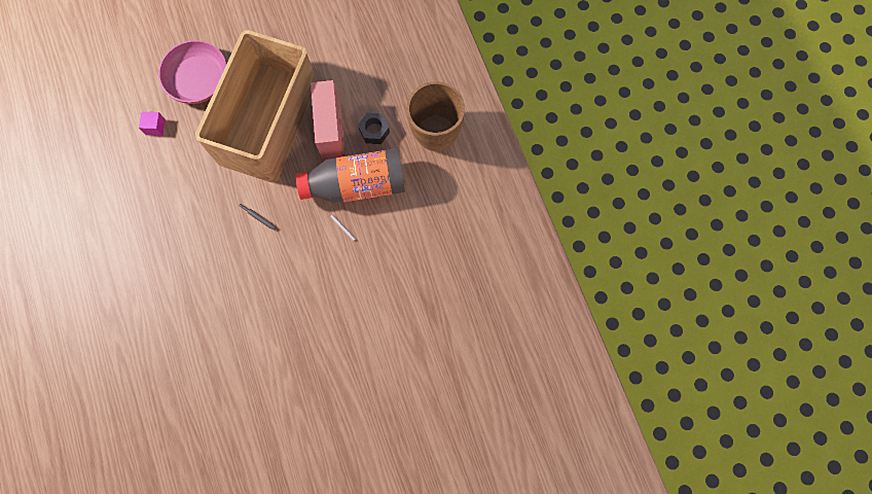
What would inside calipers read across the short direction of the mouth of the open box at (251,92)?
72 millimetres
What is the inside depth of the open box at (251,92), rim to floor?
71 millimetres
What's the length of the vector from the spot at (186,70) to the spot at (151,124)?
84 millimetres
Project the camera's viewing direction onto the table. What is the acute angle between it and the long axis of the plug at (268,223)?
52 degrees
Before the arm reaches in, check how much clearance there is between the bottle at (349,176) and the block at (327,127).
8 millimetres
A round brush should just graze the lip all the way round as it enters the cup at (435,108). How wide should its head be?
58 millimetres
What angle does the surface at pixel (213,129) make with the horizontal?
90 degrees
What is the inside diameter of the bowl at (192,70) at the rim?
78 millimetres
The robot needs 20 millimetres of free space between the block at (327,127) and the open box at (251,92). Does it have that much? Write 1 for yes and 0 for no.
0
